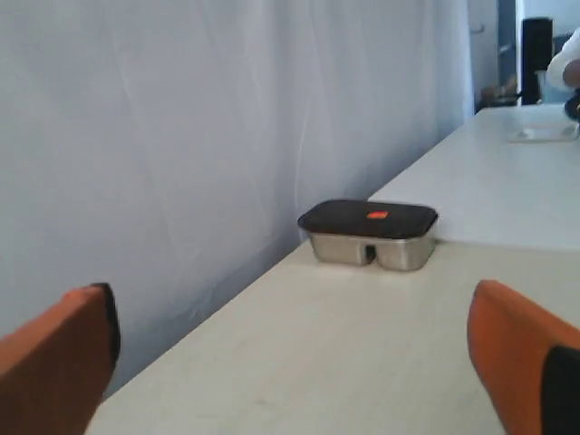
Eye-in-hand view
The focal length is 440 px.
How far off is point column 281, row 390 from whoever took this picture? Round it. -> 50 centimeters
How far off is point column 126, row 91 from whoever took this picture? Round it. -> 57 centimeters
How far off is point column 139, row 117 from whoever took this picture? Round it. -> 59 centimeters
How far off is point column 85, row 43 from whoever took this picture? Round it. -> 52 centimeters
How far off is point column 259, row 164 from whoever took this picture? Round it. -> 79 centimeters
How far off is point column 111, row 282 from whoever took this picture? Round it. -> 58 centimeters
